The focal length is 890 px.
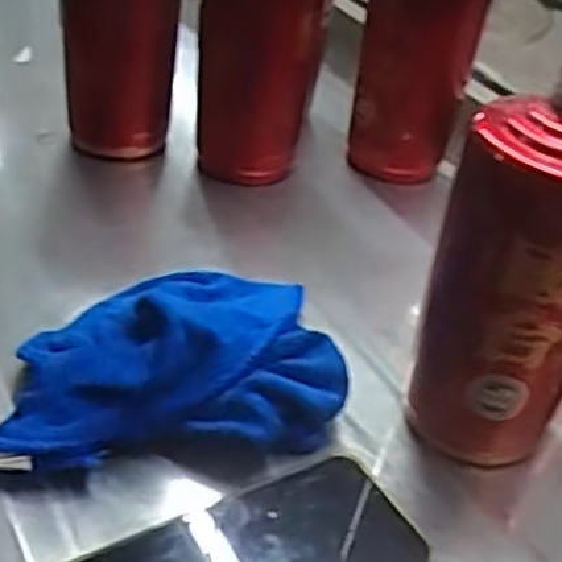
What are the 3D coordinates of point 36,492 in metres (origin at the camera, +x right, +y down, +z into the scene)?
(-0.112, 0.097, 0.403)

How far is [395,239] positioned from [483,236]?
0.19m

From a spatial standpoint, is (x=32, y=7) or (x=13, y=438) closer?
(x=13, y=438)

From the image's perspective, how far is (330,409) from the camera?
17.26 inches

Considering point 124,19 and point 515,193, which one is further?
point 124,19

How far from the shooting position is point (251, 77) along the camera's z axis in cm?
59.0

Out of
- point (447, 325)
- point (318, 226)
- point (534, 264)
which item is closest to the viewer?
point (534, 264)

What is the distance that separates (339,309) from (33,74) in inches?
29.88

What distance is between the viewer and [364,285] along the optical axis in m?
0.55

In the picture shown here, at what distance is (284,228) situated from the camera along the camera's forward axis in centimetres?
59.6

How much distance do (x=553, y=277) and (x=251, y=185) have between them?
30.6 cm

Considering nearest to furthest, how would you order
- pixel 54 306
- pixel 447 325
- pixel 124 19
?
pixel 447 325
pixel 54 306
pixel 124 19

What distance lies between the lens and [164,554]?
0.37m

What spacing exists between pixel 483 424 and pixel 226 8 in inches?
11.93

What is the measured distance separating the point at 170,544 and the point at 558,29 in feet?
2.04

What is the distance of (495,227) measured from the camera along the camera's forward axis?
15.08 inches

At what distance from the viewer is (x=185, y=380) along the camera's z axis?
41.9 centimetres

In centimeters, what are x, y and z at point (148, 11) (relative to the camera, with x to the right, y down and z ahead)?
(-10.1, -20.5, 67.8)

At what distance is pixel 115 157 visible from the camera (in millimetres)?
641

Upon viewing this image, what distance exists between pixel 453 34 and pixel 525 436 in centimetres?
28.0

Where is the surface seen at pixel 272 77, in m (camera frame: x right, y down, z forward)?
(-0.006, -0.134, 0.586)

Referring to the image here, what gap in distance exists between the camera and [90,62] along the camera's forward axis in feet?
2.53

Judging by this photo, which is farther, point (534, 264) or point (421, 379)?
point (421, 379)
